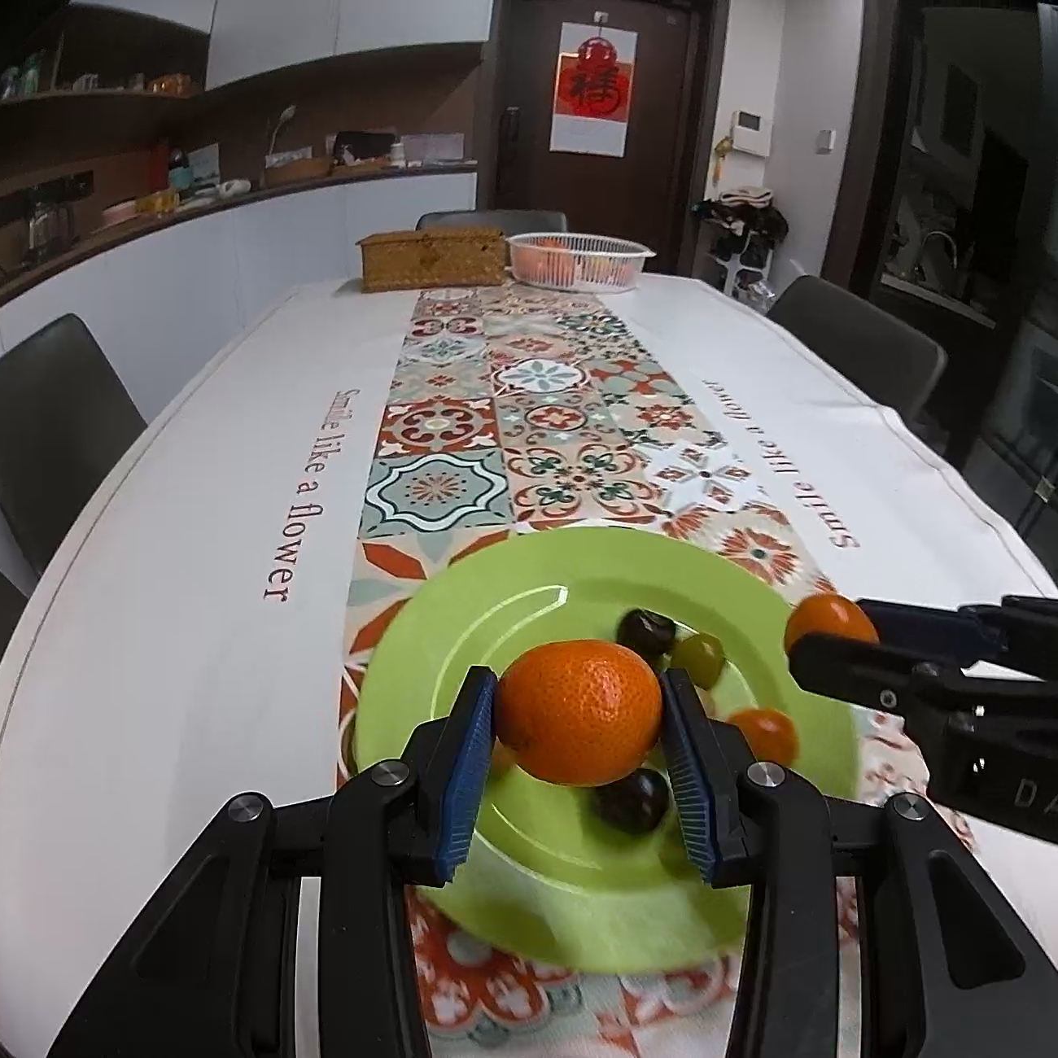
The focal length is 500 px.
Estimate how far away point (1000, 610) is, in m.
0.122
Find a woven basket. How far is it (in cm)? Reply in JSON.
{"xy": [440, 255], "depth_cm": 72.3}
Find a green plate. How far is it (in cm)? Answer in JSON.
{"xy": [553, 883], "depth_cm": 15.2}
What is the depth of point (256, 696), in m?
0.203
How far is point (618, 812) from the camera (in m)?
0.165
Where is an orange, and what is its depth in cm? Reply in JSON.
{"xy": [575, 710], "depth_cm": 10.3}
